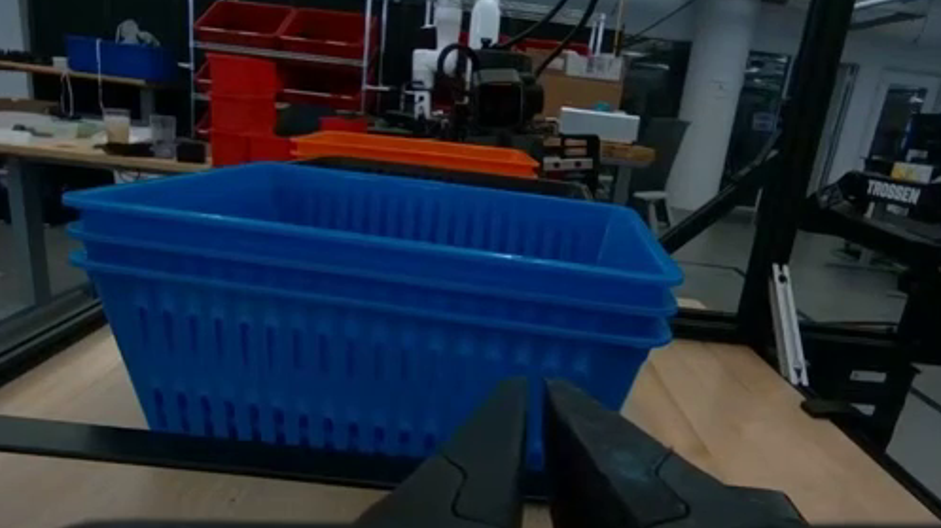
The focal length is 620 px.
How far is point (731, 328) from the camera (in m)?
0.792
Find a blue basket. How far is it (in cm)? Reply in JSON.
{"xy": [137, 61], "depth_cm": 403.4}
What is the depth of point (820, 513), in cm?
44.5
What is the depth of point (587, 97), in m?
2.675
